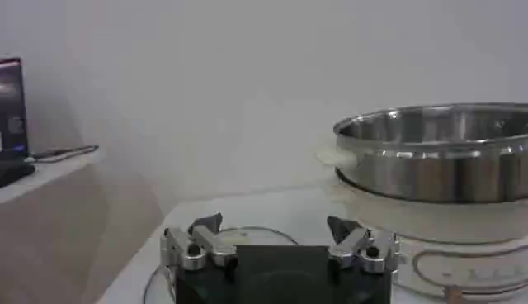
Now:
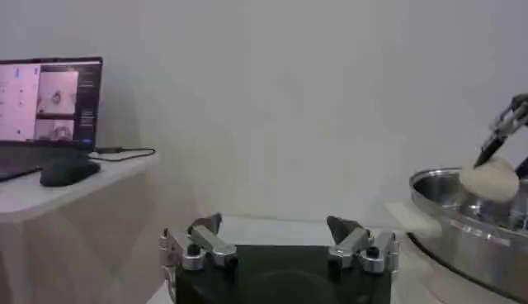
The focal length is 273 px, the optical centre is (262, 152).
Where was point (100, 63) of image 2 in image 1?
[18, 64]
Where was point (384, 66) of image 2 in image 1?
[307, 32]
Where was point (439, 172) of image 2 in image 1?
[360, 118]
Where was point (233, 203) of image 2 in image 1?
[190, 188]
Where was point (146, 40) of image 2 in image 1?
[67, 35]
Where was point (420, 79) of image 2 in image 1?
[340, 40]
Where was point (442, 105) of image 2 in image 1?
[363, 61]
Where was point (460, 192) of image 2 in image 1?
[381, 132]
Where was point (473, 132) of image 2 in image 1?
[393, 83]
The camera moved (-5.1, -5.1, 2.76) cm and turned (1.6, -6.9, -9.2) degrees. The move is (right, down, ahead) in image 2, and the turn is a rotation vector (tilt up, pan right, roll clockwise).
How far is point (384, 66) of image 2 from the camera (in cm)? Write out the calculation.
In image 1: (307, 32)
Lens distortion: small
With the camera's turn undone = (307, 32) rotated by (-1.6, 6.9, 9.2) degrees = (359, 49)
Disparity in x = 359 - 384 = -25 px
Pixels from centre = 359 - 262 = 97 px
Depth = (focal length · move right - pixels from centre · move ahead) / disparity = (273 · (-5.1) - 97 · 2.76) / (-25) = (-1392.3 - 267.72) / (-25) = -1660.02 / (-25) = 66.4 cm
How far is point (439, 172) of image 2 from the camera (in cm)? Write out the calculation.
In image 1: (360, 118)
Lens distortion: small
With the camera's turn undone = (360, 118) rotated by (-1.6, 6.9, 9.2) degrees = (402, 144)
Disparity in x = 402 - 439 = -37 px
Pixels from centre = 402 - 262 = 140 px
Depth = (focal length · move right - pixels from centre · move ahead) / disparity = (273 · (-5.1) - 140 · 2.76) / (-37) = (-1392.3 - 386.4) / (-37) = -1778.7 / (-37) = 48.1 cm
